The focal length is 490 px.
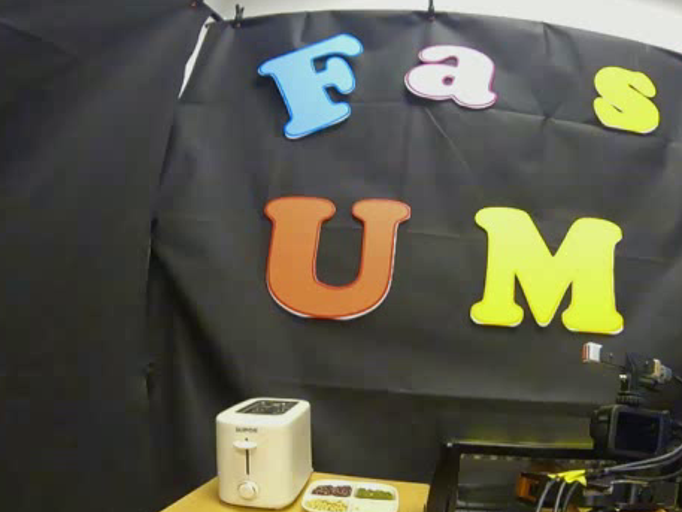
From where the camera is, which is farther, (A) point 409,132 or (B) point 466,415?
(A) point 409,132

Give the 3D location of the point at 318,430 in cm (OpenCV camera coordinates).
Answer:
(-5.3, 40.9, 93.2)

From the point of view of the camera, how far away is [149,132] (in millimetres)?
1038

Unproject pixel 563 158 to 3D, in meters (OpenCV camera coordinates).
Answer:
(0.515, -0.294, 1.051)

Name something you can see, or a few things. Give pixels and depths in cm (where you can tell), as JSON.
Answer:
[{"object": "toaster", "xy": [263, 451], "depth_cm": 63.1}, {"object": "electric oven", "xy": [502, 506]}]

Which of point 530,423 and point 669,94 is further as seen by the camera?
point 669,94

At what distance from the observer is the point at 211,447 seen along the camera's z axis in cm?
97.0

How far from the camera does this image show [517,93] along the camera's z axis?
3.674ft

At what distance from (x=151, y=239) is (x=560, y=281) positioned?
3.018 ft

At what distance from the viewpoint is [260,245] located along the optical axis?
1070mm

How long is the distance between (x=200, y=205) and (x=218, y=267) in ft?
0.575

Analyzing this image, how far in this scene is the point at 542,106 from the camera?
110.2 centimetres

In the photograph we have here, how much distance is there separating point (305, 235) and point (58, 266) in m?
0.531

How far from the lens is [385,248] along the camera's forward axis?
103.3 centimetres

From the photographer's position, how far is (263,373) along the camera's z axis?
984 millimetres

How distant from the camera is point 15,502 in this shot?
639mm

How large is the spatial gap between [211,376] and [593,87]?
1.275 metres
